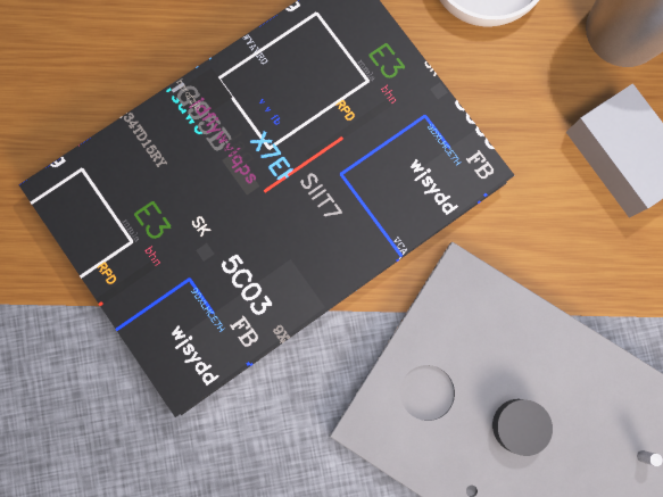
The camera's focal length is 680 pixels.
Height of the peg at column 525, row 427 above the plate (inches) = 0.5
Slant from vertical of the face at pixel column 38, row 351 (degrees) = 90
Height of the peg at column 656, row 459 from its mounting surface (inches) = 0.6
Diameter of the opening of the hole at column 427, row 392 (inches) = 1.3
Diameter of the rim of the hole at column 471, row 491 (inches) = 0.3
